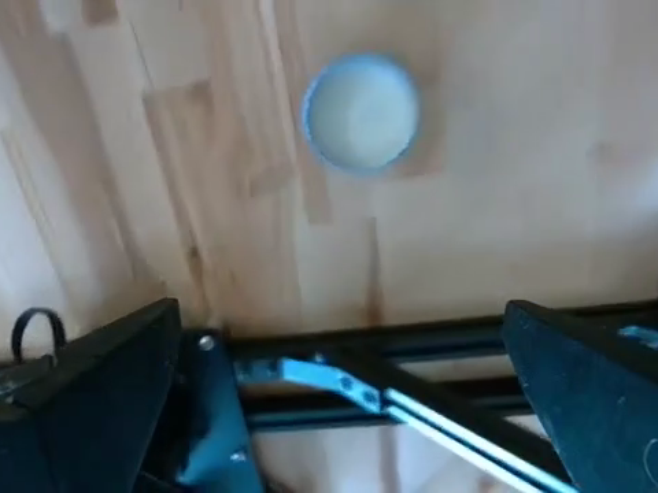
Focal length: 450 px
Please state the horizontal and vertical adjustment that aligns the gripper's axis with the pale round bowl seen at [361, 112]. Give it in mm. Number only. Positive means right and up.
(+21, +43)
